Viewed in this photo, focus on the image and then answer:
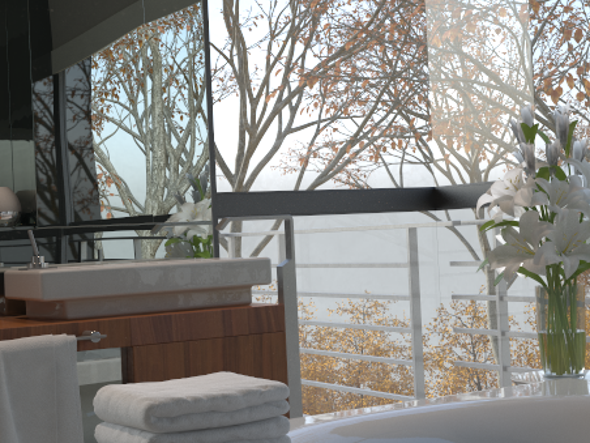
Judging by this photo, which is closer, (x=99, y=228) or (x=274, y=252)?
(x=99, y=228)

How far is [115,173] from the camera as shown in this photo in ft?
12.5

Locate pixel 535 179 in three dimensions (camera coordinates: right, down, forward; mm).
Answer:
(668, -116, 3191)

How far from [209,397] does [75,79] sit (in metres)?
1.85

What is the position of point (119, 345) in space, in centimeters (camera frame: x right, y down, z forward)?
(-50, 35, 333)

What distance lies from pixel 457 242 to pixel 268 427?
4865mm

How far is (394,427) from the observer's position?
2.61 m

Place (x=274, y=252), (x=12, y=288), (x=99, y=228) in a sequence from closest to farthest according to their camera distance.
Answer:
(x=12, y=288) → (x=99, y=228) → (x=274, y=252)

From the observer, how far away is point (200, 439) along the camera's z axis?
2.17 m

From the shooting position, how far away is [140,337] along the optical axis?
337 cm

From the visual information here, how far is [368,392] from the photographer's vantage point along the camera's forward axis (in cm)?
966

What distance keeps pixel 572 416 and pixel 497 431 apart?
0.18m

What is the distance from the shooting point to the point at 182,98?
3.97 metres

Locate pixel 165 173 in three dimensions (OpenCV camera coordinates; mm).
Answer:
(-439, -164, 3929)

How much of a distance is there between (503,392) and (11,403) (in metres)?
1.28

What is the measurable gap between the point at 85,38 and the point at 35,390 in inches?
48.8

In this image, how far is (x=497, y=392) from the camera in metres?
2.88

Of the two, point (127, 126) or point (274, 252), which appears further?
point (274, 252)

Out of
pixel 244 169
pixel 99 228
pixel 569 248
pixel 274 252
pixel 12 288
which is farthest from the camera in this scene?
pixel 244 169

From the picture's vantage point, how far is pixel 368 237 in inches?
277

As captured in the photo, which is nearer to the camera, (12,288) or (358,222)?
(12,288)

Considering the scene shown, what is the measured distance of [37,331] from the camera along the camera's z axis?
3214 mm

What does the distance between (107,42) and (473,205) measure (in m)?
1.48
